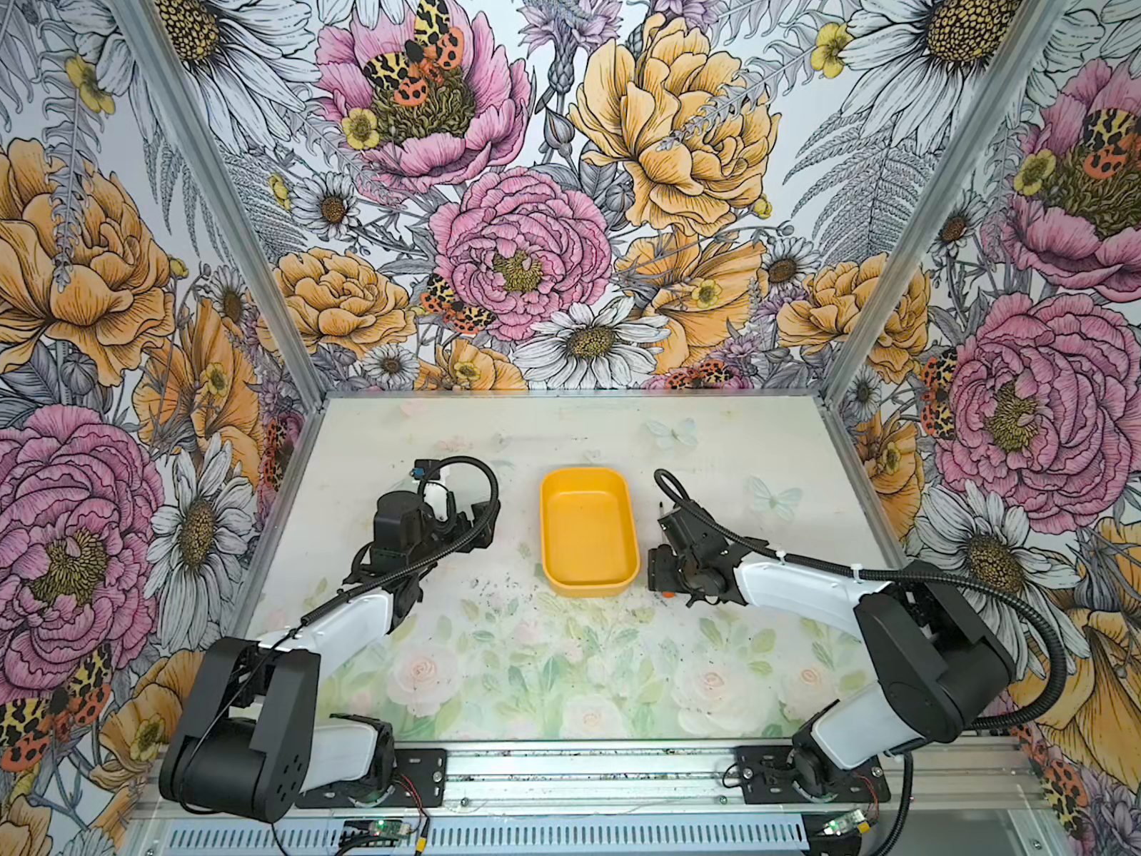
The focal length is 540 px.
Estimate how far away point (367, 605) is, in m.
0.60
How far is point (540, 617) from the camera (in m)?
0.91
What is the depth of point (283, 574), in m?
0.97
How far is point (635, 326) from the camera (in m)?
1.15
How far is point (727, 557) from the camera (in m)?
0.68
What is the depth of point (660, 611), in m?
0.91
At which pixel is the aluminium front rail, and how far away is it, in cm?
(558, 777), 76.9 cm
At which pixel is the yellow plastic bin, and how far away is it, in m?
(589, 541), 0.996 m
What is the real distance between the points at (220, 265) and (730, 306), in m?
0.94
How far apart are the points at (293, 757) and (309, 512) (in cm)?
67.0
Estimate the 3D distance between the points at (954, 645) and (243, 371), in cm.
110.8
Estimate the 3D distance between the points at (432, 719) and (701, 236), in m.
0.93
